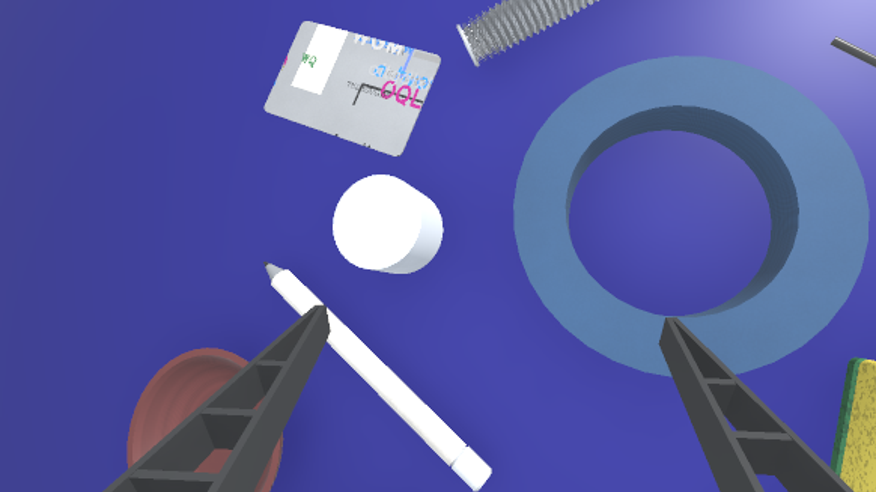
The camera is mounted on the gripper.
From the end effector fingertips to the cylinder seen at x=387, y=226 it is 66 millimetres.
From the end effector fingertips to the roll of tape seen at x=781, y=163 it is 113 millimetres.
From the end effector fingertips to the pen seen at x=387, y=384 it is 73 millimetres.
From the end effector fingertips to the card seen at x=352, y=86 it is 150 millimetres.
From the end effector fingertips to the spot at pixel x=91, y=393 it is 234 millimetres.
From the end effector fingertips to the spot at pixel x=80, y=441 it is 241 millimetres.
